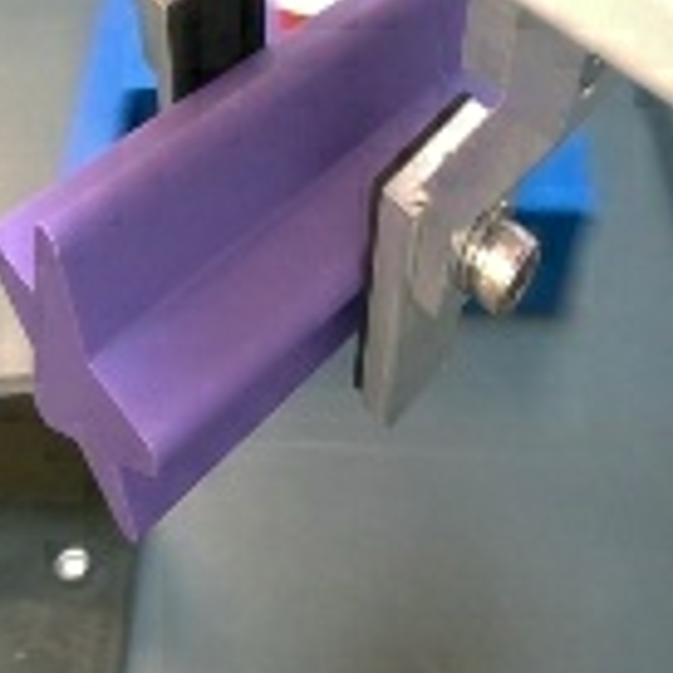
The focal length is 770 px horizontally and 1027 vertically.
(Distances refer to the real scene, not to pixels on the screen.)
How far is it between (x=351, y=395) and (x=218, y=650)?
10.5 cm

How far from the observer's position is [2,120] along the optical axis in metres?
0.43

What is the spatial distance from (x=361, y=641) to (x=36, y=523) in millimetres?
132

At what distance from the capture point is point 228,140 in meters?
0.12

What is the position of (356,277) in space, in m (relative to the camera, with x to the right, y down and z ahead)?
(0.003, -0.007, 0.126)

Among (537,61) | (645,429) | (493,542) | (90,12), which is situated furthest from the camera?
(90,12)

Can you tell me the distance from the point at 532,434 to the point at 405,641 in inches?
3.67

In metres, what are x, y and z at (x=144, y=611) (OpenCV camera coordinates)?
(-0.074, 0.079, 0.284)

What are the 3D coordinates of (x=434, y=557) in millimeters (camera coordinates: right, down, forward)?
(38, 66, 303)

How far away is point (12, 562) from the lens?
0.930 feet

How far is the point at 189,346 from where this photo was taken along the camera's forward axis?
11.6cm

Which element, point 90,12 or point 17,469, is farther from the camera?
point 90,12

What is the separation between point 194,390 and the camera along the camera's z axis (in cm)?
11.2

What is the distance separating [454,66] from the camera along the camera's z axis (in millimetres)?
161

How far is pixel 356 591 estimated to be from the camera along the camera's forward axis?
29.4cm

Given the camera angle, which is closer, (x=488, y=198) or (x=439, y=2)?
(x=488, y=198)

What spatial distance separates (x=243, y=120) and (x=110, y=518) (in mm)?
202

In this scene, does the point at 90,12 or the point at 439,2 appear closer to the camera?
the point at 439,2

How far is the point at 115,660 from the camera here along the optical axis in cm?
26.7

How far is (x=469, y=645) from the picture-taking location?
0.937 ft

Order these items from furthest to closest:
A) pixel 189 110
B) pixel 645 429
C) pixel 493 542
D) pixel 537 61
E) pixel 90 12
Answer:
pixel 90 12, pixel 645 429, pixel 493 542, pixel 189 110, pixel 537 61

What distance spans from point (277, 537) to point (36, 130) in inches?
9.38
